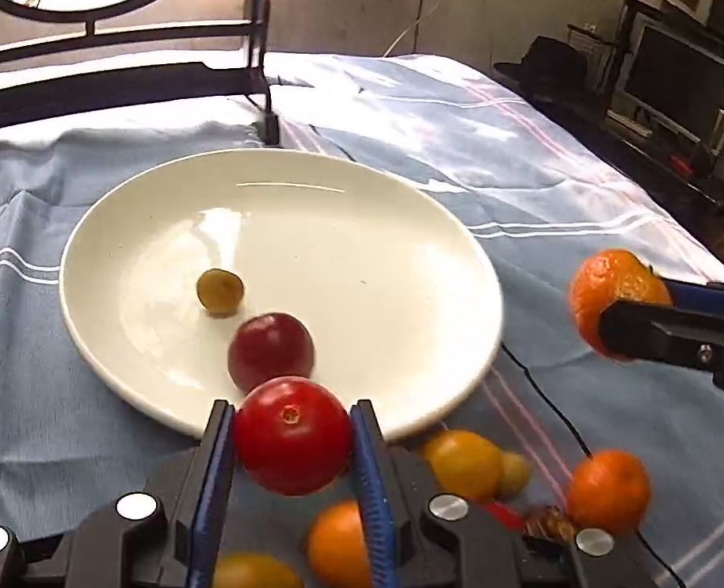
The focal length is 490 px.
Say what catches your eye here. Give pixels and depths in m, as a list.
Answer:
- red tomato (293,435): 0.103 m
- dark red plum (271,348): 0.212 m
- orange (614,295): 0.151 m
- white plate (376,243): 0.341 m
- small yellow-green fruit (219,291): 0.254 m

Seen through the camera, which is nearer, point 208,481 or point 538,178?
point 208,481

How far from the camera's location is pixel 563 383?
283 mm

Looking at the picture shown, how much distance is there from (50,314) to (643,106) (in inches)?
67.99

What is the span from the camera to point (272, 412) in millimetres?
105

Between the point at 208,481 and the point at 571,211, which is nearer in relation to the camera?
the point at 208,481

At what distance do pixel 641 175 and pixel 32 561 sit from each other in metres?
1.25

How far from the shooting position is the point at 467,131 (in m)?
0.58

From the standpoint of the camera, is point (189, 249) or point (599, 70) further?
point (599, 70)

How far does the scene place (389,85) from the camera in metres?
0.67

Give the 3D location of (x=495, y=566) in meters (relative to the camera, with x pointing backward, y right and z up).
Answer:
(-0.065, 0.022, -0.042)

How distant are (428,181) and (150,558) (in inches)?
16.84

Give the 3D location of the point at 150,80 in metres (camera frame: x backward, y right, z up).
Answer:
(-0.423, -0.207, 0.218)

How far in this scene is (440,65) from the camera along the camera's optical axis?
797mm

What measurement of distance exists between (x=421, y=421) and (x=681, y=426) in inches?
8.13

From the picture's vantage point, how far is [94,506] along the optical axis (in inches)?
6.61

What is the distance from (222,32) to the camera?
0.43 metres

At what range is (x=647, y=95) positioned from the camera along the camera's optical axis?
1337mm
